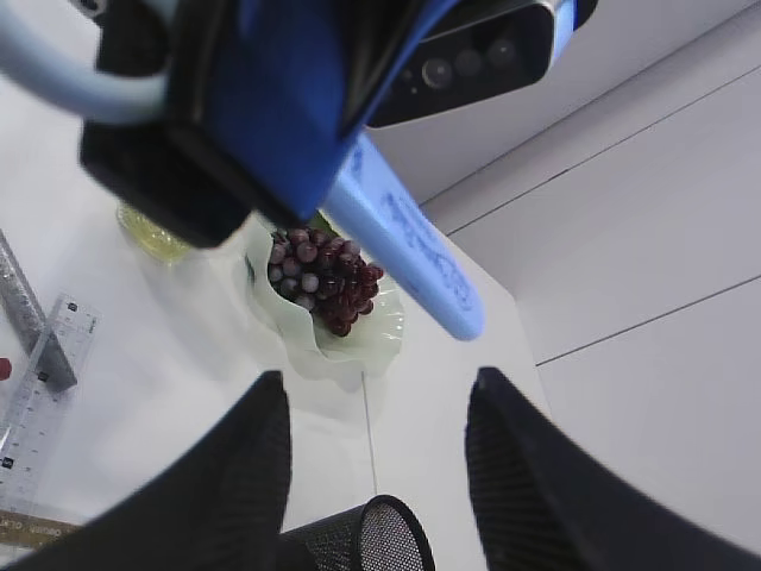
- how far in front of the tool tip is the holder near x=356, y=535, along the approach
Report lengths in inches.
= 5.9
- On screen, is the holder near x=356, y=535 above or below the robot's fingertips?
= below
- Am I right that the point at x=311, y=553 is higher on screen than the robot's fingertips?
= no
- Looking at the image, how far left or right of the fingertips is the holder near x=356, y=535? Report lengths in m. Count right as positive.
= -0.011
